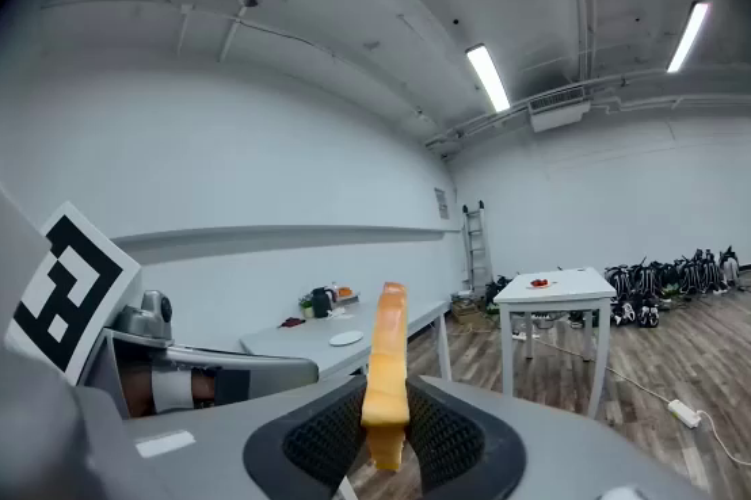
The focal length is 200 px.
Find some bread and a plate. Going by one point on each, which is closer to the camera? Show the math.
Bread: at (388, 362), depth: about 11.2 cm
Plate: at (346, 338), depth: about 86.9 cm
Comparison: 11.2 < 86.9
Closer: bread
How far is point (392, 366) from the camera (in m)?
0.111
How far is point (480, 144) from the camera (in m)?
3.358
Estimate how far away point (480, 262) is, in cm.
366.4
